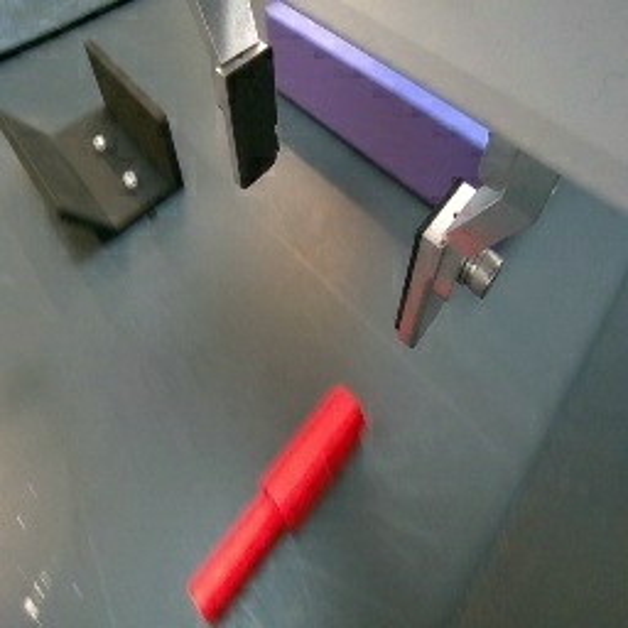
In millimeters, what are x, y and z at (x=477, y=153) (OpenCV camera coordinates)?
(106, -75, 236)

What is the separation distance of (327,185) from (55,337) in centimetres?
20.5

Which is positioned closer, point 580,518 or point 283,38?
point 580,518

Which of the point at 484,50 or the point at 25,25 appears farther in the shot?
the point at 25,25

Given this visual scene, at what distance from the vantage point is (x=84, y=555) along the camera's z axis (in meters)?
0.18

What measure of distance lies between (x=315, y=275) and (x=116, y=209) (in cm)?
15.3

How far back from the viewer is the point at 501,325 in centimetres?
23.8

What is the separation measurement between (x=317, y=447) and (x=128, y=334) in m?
0.14

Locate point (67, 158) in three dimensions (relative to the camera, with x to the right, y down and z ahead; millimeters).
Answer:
(-196, -95, 310)

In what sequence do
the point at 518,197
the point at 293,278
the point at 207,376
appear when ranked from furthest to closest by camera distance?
the point at 293,278 > the point at 207,376 > the point at 518,197

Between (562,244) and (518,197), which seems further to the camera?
(562,244)

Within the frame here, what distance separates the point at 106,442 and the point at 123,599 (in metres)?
0.06

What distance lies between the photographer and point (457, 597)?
172 mm

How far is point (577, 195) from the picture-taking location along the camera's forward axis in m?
0.29

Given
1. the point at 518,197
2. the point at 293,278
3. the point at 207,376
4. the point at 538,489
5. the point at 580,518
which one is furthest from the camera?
the point at 293,278

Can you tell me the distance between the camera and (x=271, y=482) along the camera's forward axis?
17.8 cm

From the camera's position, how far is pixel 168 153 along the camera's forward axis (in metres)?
0.28

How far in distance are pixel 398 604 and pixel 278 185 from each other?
8.92 inches

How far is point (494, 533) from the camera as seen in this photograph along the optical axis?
7.24 inches

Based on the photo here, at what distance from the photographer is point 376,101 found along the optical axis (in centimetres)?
27.7

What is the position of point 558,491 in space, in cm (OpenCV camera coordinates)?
(11.4, 6.1, 17.3)

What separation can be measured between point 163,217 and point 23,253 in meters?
0.10

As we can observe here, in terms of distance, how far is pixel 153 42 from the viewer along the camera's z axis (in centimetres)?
40.9
